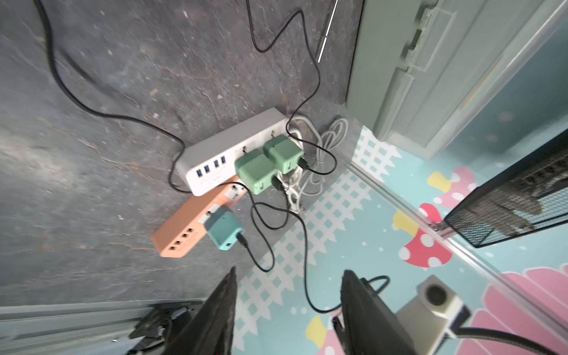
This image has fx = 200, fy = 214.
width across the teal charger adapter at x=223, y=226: 2.0 in
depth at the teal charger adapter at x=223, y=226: 11.1 in
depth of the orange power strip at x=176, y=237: 10.5 in
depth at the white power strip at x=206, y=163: 8.9 in
